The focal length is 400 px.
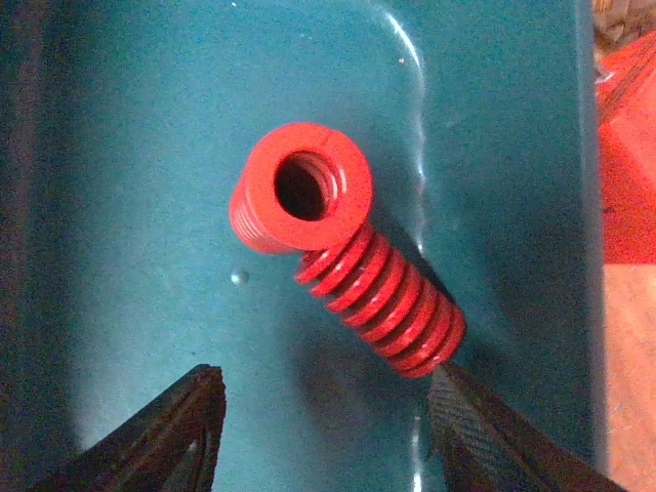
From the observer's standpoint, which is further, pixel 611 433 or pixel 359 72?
pixel 611 433

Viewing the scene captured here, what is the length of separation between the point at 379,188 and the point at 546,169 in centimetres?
5.8

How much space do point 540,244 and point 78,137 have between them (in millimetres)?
141

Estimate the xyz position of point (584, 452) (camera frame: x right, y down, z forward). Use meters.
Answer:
(0.063, 0.050, 0.095)

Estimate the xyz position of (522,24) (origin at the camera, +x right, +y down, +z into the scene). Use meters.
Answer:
(0.056, -0.063, 0.112)

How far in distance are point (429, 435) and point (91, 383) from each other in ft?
0.38

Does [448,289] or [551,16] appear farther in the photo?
[448,289]

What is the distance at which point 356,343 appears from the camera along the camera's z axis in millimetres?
144

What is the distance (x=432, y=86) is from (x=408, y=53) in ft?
0.05

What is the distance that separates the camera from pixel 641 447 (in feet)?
0.60

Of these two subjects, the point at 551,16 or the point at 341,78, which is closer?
the point at 551,16

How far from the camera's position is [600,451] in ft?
0.31

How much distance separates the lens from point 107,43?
0.418ft

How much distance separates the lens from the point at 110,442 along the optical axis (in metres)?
0.06

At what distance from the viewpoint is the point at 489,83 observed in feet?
0.41

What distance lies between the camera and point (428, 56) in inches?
5.84

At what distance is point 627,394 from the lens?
182mm
